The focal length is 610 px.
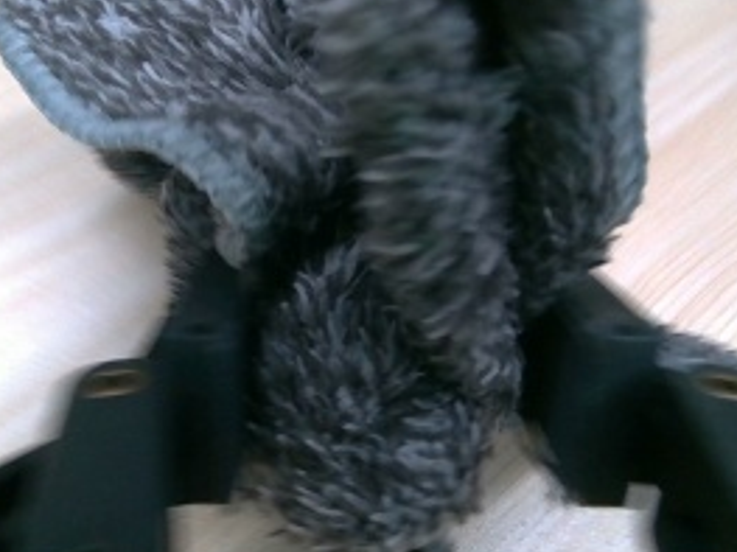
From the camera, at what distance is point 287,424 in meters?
0.084

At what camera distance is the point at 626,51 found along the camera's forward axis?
2.50 inches

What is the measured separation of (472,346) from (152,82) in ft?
0.205

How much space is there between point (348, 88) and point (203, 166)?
1.18 inches

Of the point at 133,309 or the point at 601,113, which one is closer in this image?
the point at 601,113

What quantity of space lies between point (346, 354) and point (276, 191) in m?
0.024

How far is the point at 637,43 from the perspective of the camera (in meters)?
0.064

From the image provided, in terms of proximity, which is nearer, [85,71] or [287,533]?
[85,71]

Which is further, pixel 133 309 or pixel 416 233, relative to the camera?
pixel 133 309

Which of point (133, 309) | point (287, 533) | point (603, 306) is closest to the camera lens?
point (603, 306)

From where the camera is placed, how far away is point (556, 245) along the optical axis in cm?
7.7

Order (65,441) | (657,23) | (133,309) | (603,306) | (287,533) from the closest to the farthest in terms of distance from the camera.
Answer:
(65,441), (603,306), (287,533), (133,309), (657,23)

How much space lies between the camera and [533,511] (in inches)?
5.36

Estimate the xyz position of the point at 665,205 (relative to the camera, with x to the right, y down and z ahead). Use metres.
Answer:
(0.087, -0.021, 0.183)

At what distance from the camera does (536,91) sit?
0.066 meters

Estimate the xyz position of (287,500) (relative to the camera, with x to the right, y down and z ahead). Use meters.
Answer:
(-0.011, 0.031, 0.085)

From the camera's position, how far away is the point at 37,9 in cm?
9.3

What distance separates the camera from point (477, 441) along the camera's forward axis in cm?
8.6

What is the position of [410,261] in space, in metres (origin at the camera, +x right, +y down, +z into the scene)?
(0.005, -0.002, 0.073)

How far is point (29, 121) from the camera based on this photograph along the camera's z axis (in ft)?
0.520

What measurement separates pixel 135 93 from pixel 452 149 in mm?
54

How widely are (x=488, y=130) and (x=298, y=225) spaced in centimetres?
3.2

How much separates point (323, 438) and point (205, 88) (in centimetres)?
5.6
